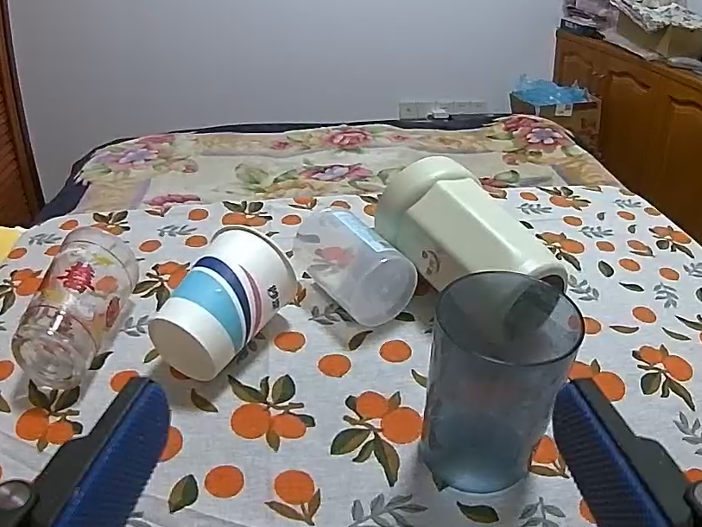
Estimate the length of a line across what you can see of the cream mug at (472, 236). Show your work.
Real size ≈ 7.3 cm
Opposite edges: (429, 282), (501, 206)
Apparent size = √((501 - 429)² + (282 - 206)²) = 105 px
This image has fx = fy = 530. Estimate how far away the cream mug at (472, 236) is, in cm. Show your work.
Distance from the camera = focal length · real size / apparent size = 530 · 7.3 / 105 = 36.8 cm
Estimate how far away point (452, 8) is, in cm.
217.0
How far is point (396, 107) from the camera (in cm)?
236.3
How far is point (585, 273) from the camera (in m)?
0.43
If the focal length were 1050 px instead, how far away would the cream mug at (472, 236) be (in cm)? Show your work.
Distance from the camera = focal length · real size / apparent size = 1050 · 7.3 / 105 = 73.0 cm
